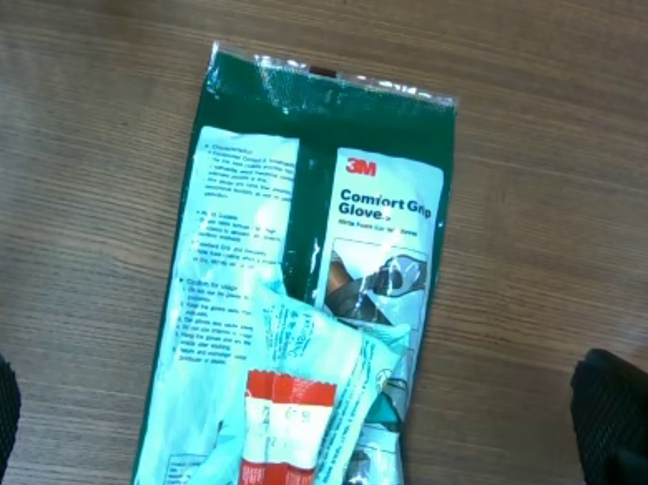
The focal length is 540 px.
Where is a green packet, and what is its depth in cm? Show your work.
Pixel: (314, 201)
Opposite edges: (174, 266), (426, 309)
Size in pixels = √((426 − 174)² + (309 − 266)²) = 256 px
True size ≈ 12.6 cm
Depth = focal length × true size / size in pixels = 540 × 12.6 / 256 = 26.6 cm
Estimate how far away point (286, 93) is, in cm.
28.7
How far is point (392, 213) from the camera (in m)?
0.28
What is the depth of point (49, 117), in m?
0.28
